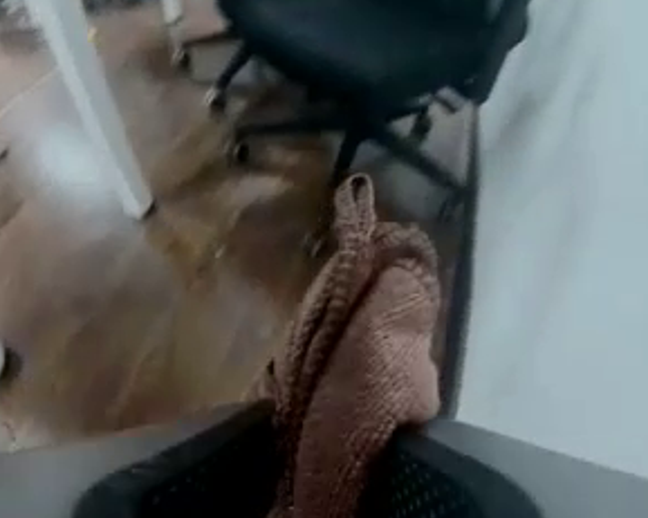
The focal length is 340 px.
How far away from the viewer does the brown knitted cloth seen at 362,346 sit?
Answer: 9.4cm
Depth-wise, the point at 346,442 or the point at 294,294: which comes first?
Answer: The point at 346,442
Looking at this photo, what's the depth of the point at 299,413?
Answer: 9.4cm
